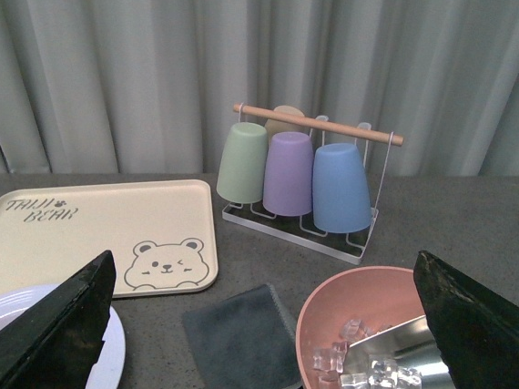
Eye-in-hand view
<question>Tell me if the gripper is on the right or left side of the pink bowl seen at [374, 294] as shown in the photo.</question>
<answer>Left</answer>
<question>I need the grey cloth seen at [240, 337] at the pink bowl seen at [374, 294]. Do I move it left or right in the picture?</question>
<answer>Right</answer>
